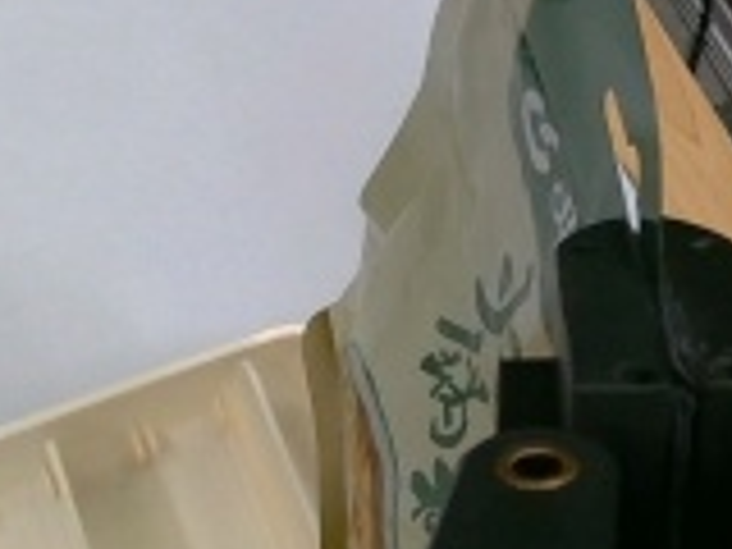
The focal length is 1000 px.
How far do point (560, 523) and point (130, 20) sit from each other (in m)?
0.346

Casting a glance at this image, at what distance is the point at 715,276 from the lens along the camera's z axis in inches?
3.60

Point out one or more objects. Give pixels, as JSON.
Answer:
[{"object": "pouch", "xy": [487, 253]}]

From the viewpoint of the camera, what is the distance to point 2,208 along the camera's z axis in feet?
1.134

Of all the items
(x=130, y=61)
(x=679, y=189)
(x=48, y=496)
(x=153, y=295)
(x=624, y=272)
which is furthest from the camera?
(x=679, y=189)

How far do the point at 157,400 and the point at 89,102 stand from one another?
0.123m

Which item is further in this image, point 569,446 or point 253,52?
point 253,52

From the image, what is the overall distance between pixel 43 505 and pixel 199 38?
0.172 meters

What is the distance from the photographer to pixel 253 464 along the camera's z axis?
0.325 metres

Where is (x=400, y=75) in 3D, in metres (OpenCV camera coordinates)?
(0.014, -0.079, 0.394)

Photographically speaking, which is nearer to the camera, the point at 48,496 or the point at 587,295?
the point at 587,295

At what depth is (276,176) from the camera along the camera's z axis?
36.8 cm

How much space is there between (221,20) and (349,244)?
10.0cm

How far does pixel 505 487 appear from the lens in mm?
69

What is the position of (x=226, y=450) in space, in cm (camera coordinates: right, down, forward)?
(-4.2, 5.5, 32.6)

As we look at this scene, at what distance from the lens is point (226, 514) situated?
0.321 meters

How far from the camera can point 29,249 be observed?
34.3 centimetres

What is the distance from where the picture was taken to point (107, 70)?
369 mm
